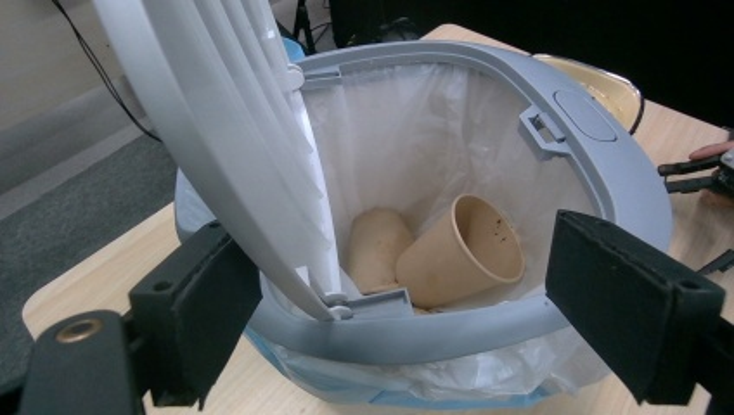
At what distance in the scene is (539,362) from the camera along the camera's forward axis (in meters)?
0.144

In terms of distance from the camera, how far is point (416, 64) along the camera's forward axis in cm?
24.7

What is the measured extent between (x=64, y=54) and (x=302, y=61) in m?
1.383

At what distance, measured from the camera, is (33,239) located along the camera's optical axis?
121.5 cm

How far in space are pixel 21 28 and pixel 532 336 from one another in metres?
1.515

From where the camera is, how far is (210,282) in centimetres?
7.3

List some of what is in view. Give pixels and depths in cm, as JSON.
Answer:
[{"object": "white liner", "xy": [416, 137], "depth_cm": 30.1}]

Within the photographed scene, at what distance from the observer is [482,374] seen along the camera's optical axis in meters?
0.139

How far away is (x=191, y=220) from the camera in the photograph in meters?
0.150

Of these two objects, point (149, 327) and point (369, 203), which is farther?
point (369, 203)

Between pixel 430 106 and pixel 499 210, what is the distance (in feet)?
0.327

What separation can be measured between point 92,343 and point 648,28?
107.8 cm

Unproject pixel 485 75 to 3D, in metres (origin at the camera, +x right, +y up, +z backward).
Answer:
(0.077, 0.086, -0.244)

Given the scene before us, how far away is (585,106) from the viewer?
0.652 ft

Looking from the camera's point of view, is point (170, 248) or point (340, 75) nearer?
point (340, 75)

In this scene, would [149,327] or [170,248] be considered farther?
[170,248]

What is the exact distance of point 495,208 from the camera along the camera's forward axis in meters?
0.301

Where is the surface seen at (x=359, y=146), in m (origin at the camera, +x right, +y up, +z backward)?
(-0.006, 0.048, -0.295)
